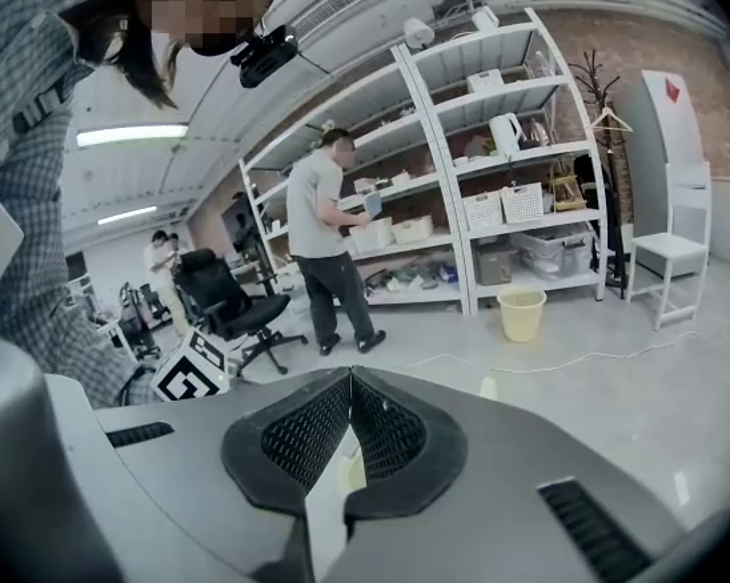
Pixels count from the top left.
Is the spot at (398, 234) less than 0.9 m out from the lens? -> no
Which one is farther, camera-wise: the spot at (208, 217) or the spot at (378, 236)? -> spot at (208, 217)
Work out how far the spot at (429, 152) is from the camera's viewpoint. Use m. Leave out the unit. -> 1.59
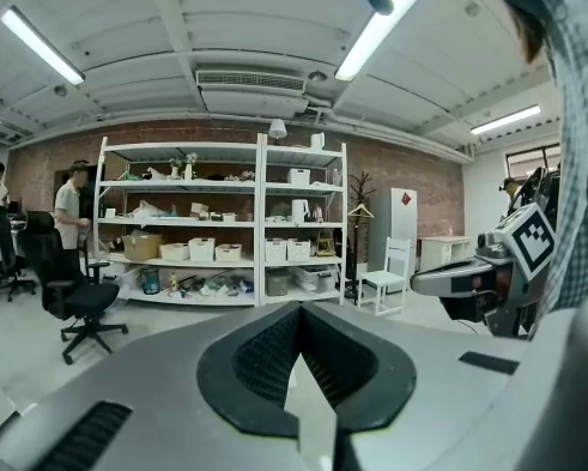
Is the spot at (337, 236) less than 2 m out from the lens? -> no
Which one is farther, camera-wise: the spot at (331, 118) or the spot at (382, 138)? -> spot at (382, 138)
Work out how far the spot at (380, 110) is from the camera's viewpoint. Use m. Leave out the unit. -> 2.43
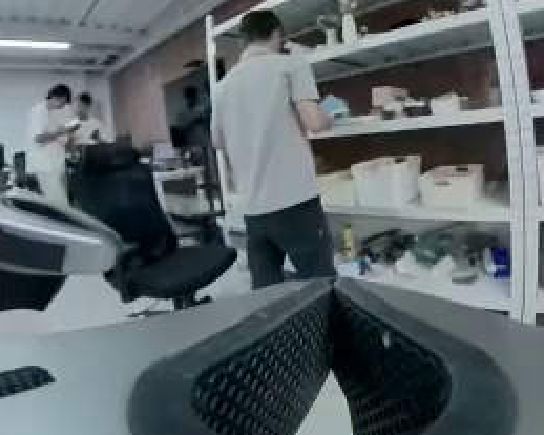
Is the spot at (66, 9) less than 2 m out from the lens? -> no
Which one is farther, camera-wise: the spot at (488, 156) or the spot at (448, 221)? -> spot at (448, 221)
Work out how far the spot at (192, 171) is from the camera's viewpoint. Use m. Leave out the unit. -> 3.62
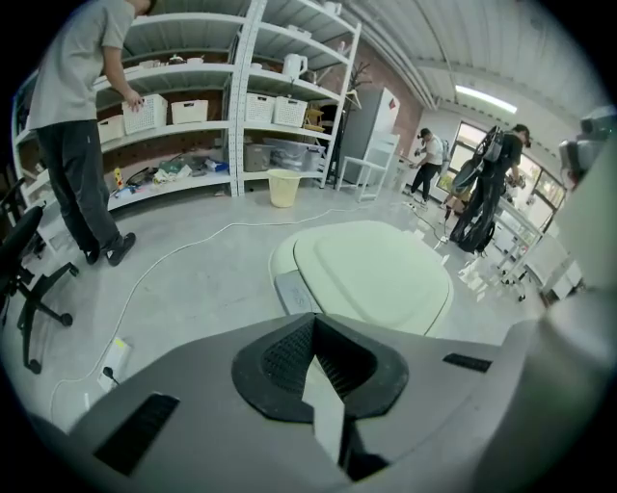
Is the spot at (316, 209) less than 3 m out from the lens? -> yes
Which one is farther, camera-wise: the spot at (245, 248) or the spot at (230, 194)? -> spot at (230, 194)
Work out how far the spot at (437, 194) is from the camera's viewpoint. Use m. Leave out the unit. -> 3.47
